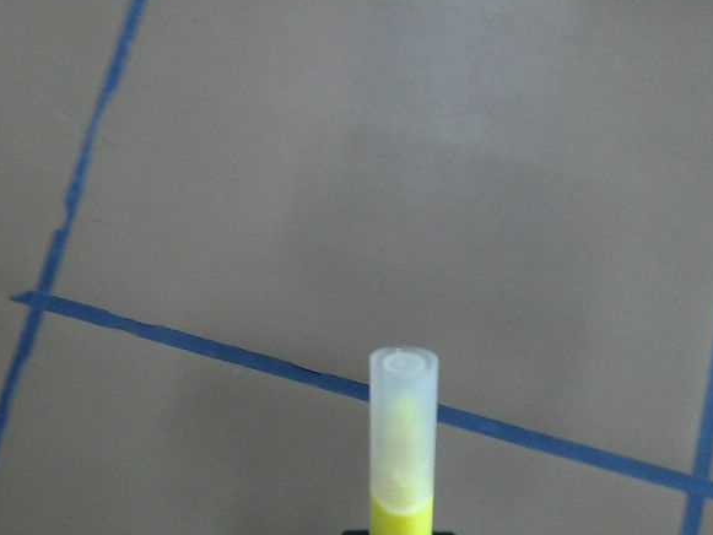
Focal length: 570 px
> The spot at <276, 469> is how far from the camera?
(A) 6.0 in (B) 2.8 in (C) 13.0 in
C
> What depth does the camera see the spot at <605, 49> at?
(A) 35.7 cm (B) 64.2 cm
A
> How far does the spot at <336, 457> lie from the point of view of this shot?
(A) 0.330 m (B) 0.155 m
A
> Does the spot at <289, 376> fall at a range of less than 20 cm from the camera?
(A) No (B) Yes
A
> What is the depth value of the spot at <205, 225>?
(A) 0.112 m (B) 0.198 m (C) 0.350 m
C
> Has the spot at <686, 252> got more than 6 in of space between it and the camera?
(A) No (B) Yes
B
